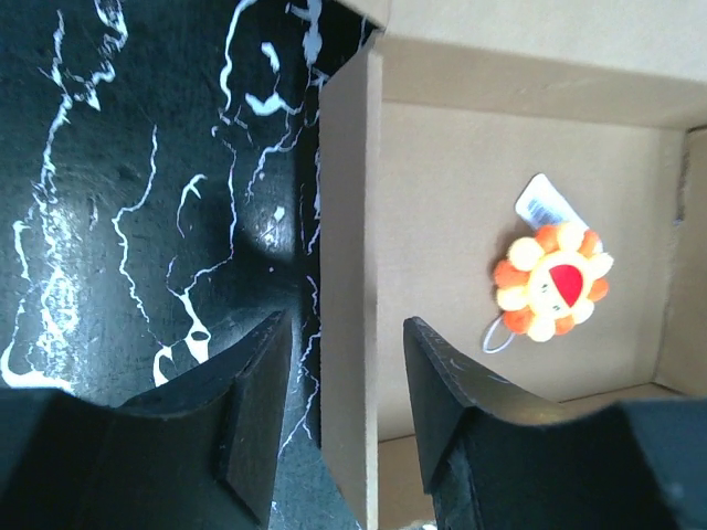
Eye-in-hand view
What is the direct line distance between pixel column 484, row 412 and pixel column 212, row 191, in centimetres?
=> roughly 15.6 cm
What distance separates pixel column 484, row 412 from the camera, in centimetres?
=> roughly 6.4 cm
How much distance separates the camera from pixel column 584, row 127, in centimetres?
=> roughly 25.3 cm
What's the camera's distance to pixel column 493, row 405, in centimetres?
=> roughly 7.2 cm
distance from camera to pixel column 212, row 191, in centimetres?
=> roughly 18.5 cm
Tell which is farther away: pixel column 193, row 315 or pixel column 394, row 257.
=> pixel column 394, row 257
